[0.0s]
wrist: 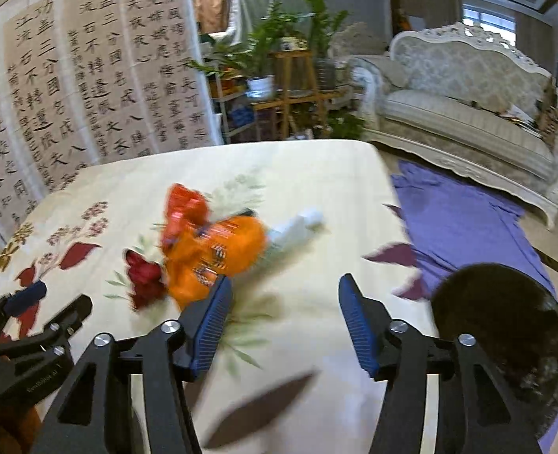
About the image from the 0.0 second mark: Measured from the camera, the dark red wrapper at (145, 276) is 17.7 cm away.
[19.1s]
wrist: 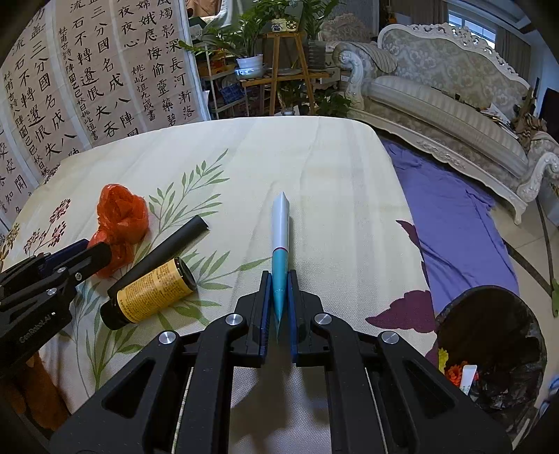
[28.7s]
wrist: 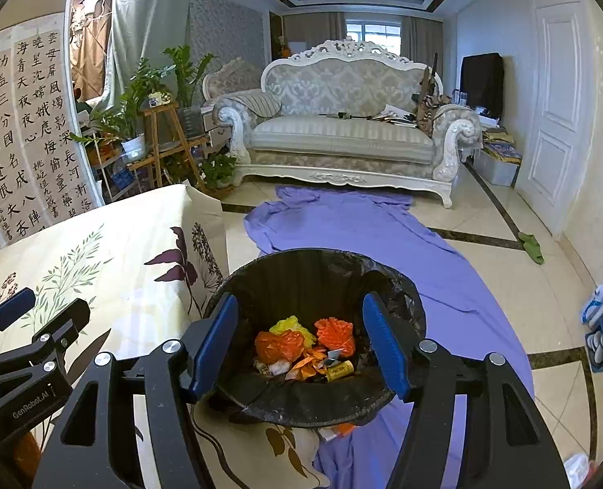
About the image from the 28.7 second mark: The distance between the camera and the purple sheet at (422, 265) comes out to 111.9 cm.
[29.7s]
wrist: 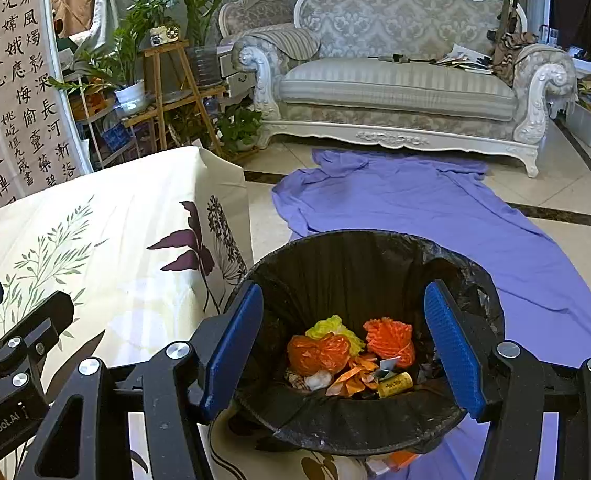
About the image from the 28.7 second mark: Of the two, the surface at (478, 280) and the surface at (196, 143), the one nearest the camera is the surface at (478, 280).
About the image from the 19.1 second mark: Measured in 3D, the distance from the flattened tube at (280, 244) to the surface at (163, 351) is 9.0 cm.
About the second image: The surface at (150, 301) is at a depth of 10.6 cm.
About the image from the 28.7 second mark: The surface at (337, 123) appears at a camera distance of 151.4 cm.
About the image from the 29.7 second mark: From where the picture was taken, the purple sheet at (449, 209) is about 125.7 cm away.
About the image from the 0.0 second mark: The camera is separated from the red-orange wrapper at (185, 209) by 23.7 cm.
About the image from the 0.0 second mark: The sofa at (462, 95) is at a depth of 129.7 cm.
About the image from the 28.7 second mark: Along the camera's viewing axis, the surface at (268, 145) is 164.4 cm out.
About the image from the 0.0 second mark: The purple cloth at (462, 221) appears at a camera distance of 101.5 cm.
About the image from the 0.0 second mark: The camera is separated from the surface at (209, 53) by 109.2 cm.
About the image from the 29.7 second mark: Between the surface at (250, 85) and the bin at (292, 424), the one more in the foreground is the bin at (292, 424).
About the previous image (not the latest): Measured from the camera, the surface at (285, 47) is 406.8 cm away.
